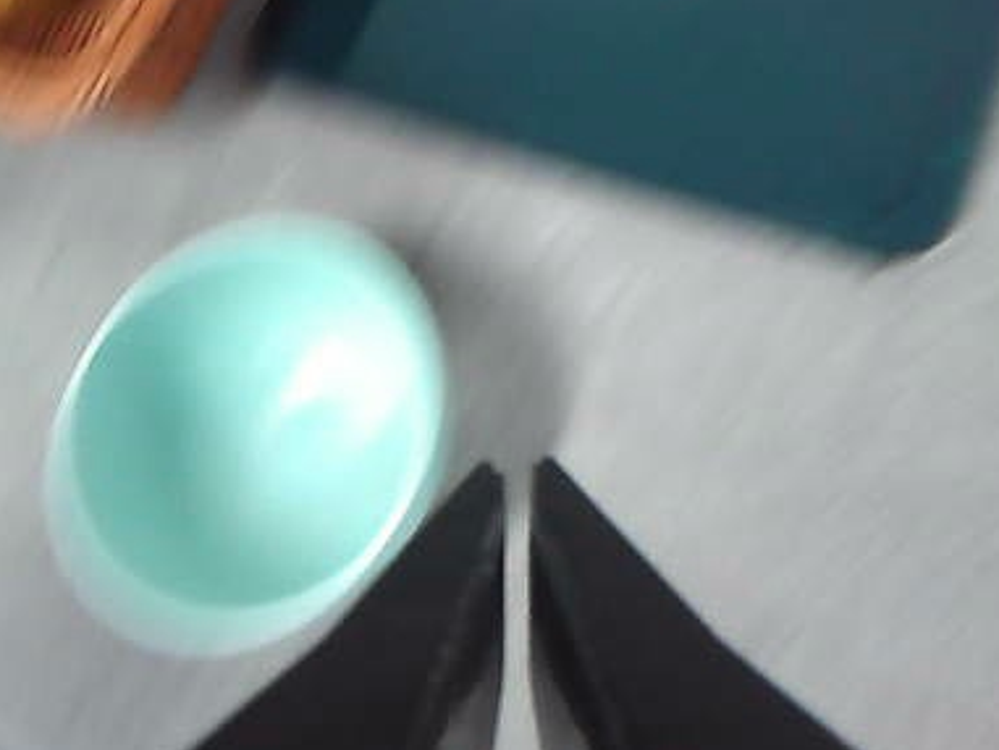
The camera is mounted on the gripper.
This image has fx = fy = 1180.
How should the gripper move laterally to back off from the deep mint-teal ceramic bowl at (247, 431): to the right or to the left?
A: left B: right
B
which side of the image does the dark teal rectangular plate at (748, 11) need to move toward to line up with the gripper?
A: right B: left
B
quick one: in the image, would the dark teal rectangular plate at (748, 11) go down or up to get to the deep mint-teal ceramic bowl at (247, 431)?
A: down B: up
A
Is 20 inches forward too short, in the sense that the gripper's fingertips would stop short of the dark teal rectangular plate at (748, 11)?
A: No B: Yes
A
